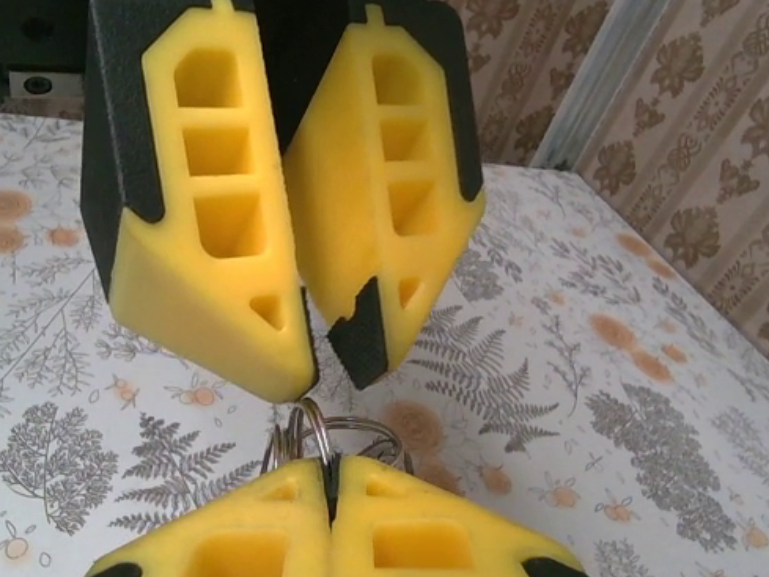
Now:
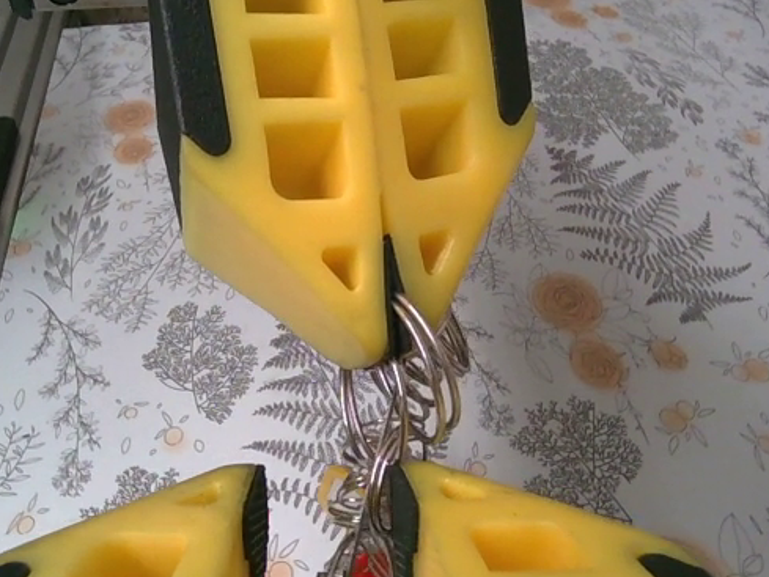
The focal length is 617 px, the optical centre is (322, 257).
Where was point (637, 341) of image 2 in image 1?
[471, 467]
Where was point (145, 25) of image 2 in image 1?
[28, 119]
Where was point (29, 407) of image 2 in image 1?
out of view
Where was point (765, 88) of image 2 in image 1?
[566, 260]
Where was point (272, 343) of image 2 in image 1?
[135, 451]
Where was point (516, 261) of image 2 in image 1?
[370, 387]
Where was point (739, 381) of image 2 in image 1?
[551, 506]
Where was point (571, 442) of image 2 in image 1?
hidden
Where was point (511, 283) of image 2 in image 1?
[366, 407]
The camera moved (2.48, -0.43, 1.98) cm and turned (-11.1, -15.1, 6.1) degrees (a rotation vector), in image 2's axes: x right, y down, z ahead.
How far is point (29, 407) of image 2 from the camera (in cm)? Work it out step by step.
Same point in image 1: out of view, so can't triangulate
Depth by eye ≈ 30.3 cm
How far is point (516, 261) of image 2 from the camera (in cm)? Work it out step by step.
Same point in image 1: (370, 387)
Lens distortion: small
With the camera's turn undone = (370, 387) rotated by (11.1, 15.1, -6.1) degrees = (546, 254)
Shift in x = 546 − 516 = 30 px
Pixels from centre = 546 − 322 = 224 px
Depth = (focal length × move right − pixels from centre × move ahead) ÷ shift = (617 × 2.48 − 224 × 1.98) ÷ 30 = (1530.16 − 443.52) ÷ 30 = 1086.64 ÷ 30 = 36.2 cm
